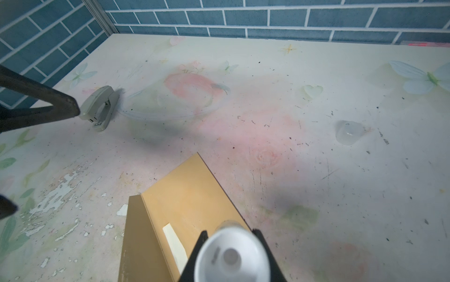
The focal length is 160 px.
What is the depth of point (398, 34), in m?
0.334
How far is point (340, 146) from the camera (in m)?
0.242
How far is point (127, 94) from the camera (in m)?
0.400
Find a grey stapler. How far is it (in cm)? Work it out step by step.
Position in the image: (103, 97)
Edge pixels: (89, 121), (114, 91)
Apparent span = sqrt((114 - 89)^2 + (121 - 91)^2) = 39 px
Physical span: about 9.2 cm
Distance = focal length * physical span / apparent span = 160 * 9.2 / 39 = 37.7 cm
